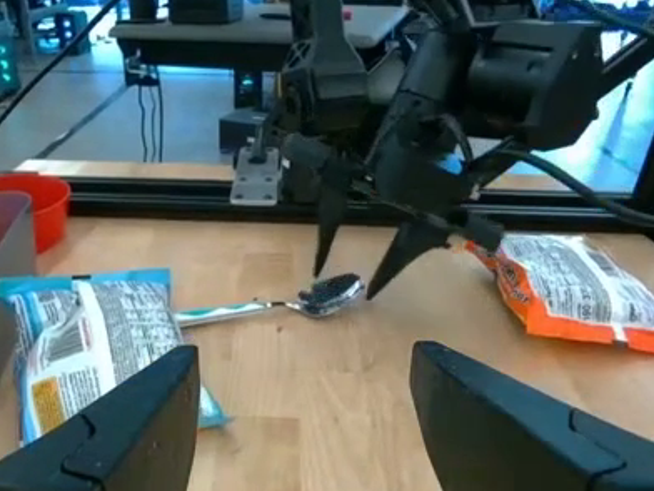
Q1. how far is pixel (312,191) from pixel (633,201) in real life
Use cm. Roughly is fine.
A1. Roughly 34 centimeters

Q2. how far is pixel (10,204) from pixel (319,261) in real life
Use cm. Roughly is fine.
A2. Roughly 25 centimeters

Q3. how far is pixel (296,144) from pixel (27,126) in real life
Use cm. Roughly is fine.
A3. Roughly 381 centimeters

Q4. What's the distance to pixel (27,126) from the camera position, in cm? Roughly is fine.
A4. Roughly 352 centimeters

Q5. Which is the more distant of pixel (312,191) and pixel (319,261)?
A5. Pixel (312,191)

